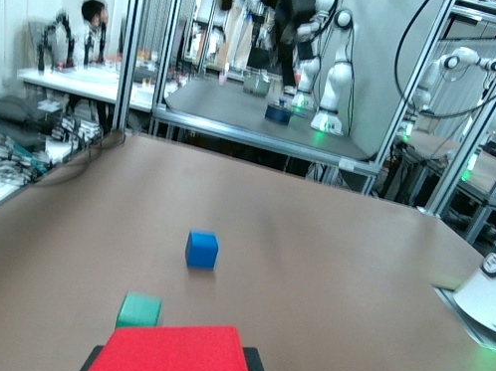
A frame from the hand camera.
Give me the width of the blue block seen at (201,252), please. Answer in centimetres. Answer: 5.6 centimetres
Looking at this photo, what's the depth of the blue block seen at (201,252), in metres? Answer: 0.703 metres
